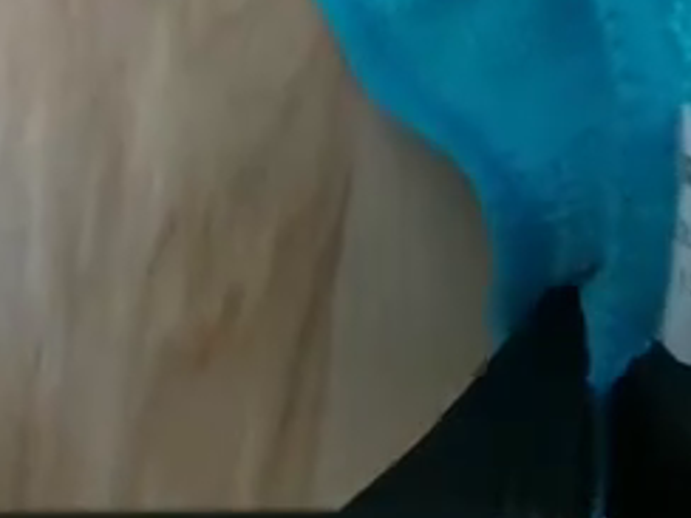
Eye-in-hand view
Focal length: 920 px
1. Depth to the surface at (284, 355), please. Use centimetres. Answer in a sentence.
The estimated depth of the surface at (284, 355) from the camera is 10.8 centimetres.
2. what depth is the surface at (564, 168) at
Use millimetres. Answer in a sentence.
The camera sees the surface at (564, 168) at a depth of 100 millimetres.
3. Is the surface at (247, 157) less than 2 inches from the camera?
no
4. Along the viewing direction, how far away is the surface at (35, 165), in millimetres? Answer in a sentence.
From the lens, the surface at (35, 165) is about 102 millimetres away.
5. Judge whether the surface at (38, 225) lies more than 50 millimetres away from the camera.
yes
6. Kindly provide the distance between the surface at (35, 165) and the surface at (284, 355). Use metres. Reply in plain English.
Straight-line distance, the surface at (35, 165) to the surface at (284, 355): 0.033 metres.
